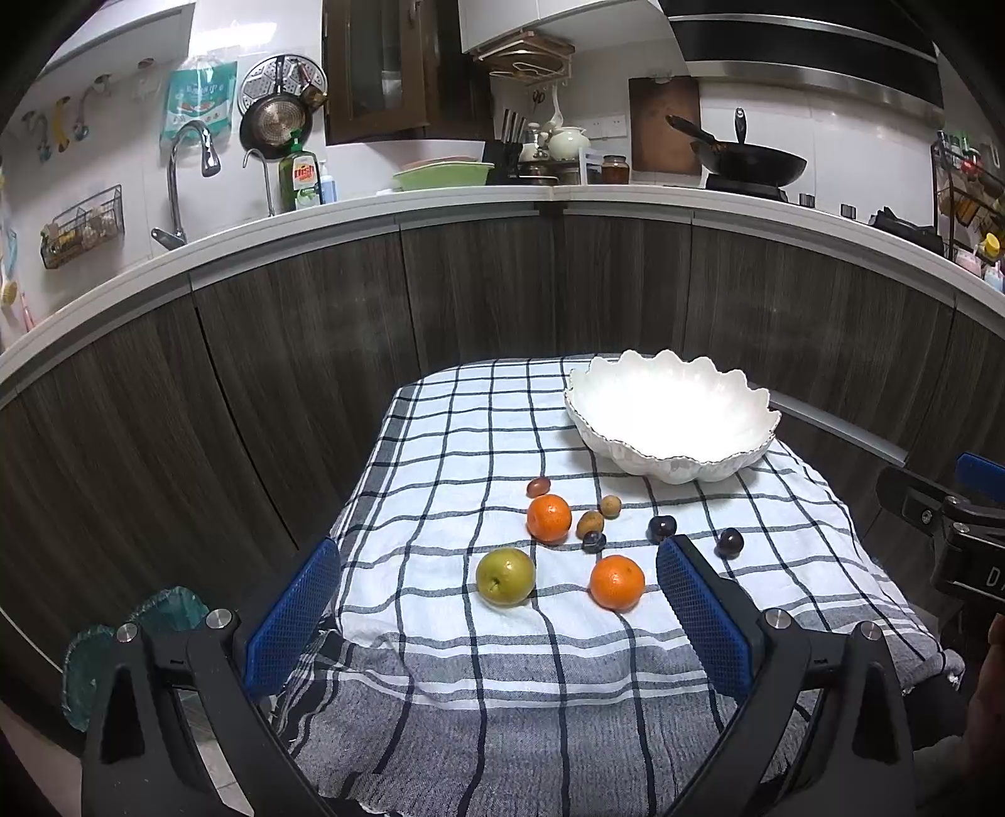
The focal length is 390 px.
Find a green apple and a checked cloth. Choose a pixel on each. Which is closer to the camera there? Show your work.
Green apple: at (504, 574), depth ~ 28.0 cm
Checked cloth: at (424, 702), depth ~ 22.2 cm
Compare the depths: 22.2 < 28.0
Closer: checked cloth
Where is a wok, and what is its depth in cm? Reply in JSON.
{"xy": [741, 163], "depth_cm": 61.1}
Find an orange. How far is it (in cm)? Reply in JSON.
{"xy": [615, 580], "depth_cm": 27.1}
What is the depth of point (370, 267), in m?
0.641
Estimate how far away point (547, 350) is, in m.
1.072
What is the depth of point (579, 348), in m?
1.024
